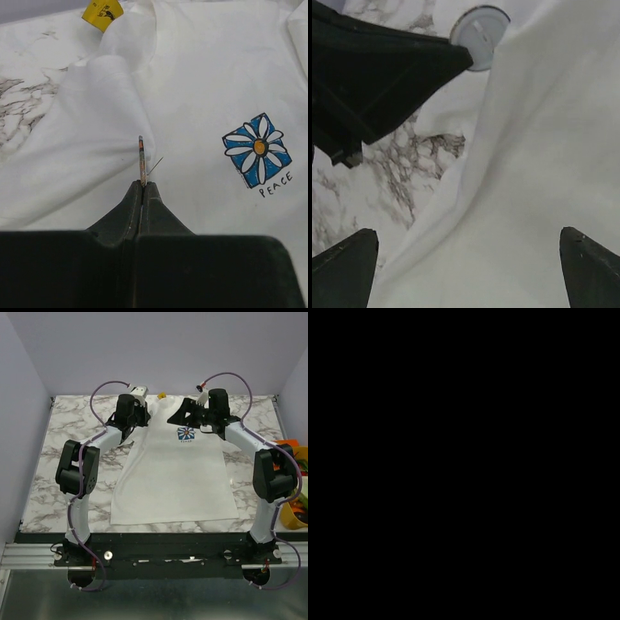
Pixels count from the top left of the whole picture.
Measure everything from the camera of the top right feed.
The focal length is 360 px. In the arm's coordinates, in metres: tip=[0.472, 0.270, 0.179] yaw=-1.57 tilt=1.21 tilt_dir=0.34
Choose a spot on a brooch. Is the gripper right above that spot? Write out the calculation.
Brooch: at (480, 28)
Going straight down, the gripper lands at: (614, 246)
Gap right in the image ≈ -0.024 m
Gap up in the image ≈ 0.129 m
Image right, in the arm's axes = (cos(yaw), sin(yaw)) = (cos(-1.57), sin(-1.57)) = (0.001, -1.000)
Image up, in the arm's axes = (-sin(yaw), cos(yaw)) = (1.000, 0.001)
Move = gap right * image right + gap up * image up = -0.024 * (0.001, -1.000) + 0.129 * (1.000, 0.001) = (0.129, 0.024) m
Goal = tip + move = (0.472, 0.270) + (0.129, 0.024) = (0.601, 0.294) m
Length of the move = sqrt(0.129^2 + 0.024^2) = 0.131 m
Lined up (within 0.02 m)? 0.131 >= 0.02, so no
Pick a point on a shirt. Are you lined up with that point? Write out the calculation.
Shirt: at (580, 150)
Going straight down, the gripper lands at: (614, 246)
Gap right in the image ≈ -0.019 m
Gap up in the image ≈ 0.078 m
Image right, in the arm's axes = (cos(yaw), sin(yaw)) = (cos(-1.57), sin(-1.57)) = (0.001, -1.000)
Image up, in the arm's axes = (-sin(yaw), cos(yaw)) = (1.000, 0.001)
Move = gap right * image right + gap up * image up = -0.019 * (0.001, -1.000) + 0.078 * (1.000, 0.001) = (0.078, 0.019) m
Goal = tip + move = (0.472, 0.270) + (0.078, 0.019) = (0.550, 0.289) m
Length of the move = sqrt(0.078^2 + 0.019^2) = 0.080 m
Lined up (within 0.02 m)? 0.080 >= 0.02, so no
